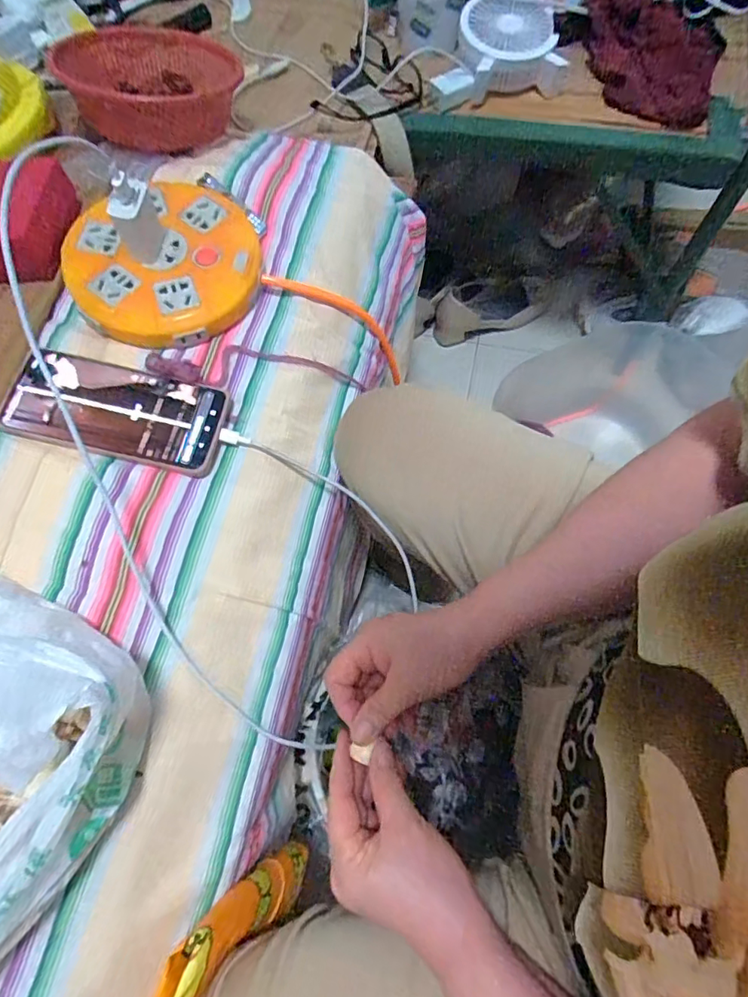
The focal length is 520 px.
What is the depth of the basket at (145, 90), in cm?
54.0
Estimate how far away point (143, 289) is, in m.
0.429
